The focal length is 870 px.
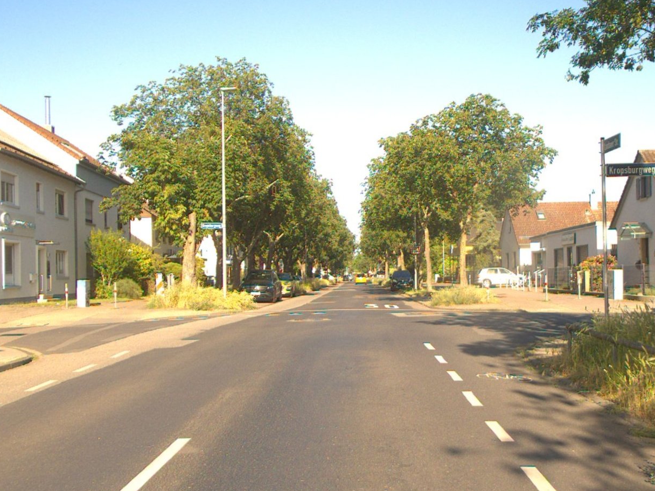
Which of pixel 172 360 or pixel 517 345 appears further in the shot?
pixel 517 345

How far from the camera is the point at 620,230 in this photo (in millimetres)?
41852

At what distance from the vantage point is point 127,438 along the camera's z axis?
315 inches

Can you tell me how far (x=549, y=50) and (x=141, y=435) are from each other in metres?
7.97

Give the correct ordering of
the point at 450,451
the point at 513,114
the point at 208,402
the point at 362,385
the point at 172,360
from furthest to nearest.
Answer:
the point at 513,114 → the point at 172,360 → the point at 362,385 → the point at 208,402 → the point at 450,451

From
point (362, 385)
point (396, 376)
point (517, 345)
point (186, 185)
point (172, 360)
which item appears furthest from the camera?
point (186, 185)

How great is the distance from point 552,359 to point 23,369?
8.58m

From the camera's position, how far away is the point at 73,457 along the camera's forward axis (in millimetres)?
7205

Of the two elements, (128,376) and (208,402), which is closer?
(208,402)

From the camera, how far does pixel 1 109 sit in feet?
158

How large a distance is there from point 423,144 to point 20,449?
2836 cm

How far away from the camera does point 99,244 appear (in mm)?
48149

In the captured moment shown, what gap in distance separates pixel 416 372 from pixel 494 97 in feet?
78.7

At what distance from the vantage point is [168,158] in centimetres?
3654

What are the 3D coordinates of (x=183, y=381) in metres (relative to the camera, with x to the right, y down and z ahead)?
(-1.91, 1.73, 11.71)

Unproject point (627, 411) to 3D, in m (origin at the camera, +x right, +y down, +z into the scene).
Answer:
(3.16, 1.66, 8.96)

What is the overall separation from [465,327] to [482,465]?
42.7ft

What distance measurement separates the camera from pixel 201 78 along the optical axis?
1882 inches

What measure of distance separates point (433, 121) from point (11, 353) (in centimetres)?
2332

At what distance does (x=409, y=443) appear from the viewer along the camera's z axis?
7.39 m

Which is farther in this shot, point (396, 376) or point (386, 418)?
point (396, 376)

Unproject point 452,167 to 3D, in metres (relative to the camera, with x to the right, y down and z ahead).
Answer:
(4.77, -2.86, 33.11)

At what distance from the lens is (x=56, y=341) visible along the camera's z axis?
19908mm
